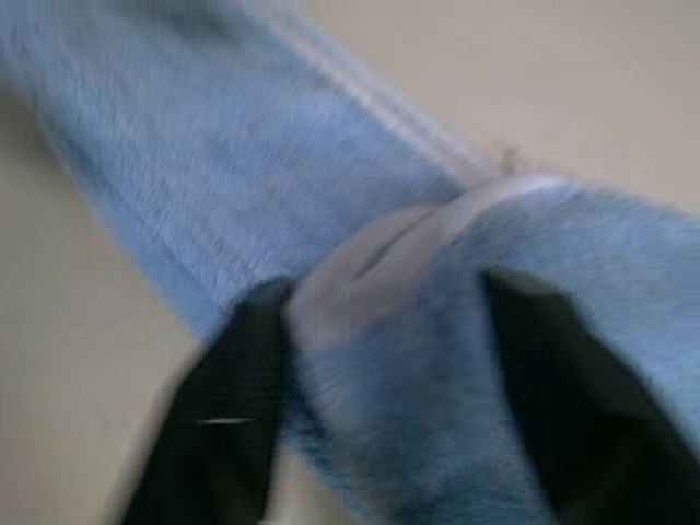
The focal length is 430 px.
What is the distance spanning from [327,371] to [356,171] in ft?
0.26

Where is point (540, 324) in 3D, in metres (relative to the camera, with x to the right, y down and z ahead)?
(0.035, 0.011, 0.076)

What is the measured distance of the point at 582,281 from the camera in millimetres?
108

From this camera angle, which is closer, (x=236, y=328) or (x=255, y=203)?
(x=236, y=328)

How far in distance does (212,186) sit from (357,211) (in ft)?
0.14

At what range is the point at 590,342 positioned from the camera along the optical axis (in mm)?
71

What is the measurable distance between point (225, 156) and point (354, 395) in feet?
0.28

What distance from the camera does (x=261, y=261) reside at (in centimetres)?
11.5

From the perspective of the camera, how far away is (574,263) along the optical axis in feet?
0.36

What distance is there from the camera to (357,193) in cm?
13.8

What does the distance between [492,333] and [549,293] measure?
0.046 ft

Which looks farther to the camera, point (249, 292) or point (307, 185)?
point (307, 185)

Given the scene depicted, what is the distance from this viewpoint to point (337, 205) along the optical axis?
133 mm

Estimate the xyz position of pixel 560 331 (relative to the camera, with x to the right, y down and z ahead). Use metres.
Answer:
(0.037, 0.012, 0.073)

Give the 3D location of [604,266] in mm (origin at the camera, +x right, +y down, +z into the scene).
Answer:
(67, 1, 110)

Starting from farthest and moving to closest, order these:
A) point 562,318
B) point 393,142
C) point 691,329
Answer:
point 393,142 → point 691,329 → point 562,318

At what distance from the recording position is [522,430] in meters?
0.08

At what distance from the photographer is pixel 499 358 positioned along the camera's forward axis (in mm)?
86

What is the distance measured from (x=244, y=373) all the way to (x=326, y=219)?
0.07 meters

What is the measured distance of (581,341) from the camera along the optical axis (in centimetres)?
7.1

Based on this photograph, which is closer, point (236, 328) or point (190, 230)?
point (236, 328)

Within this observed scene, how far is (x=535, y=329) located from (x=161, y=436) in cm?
6.4

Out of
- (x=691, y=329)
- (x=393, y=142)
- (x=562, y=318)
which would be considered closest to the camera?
(x=562, y=318)
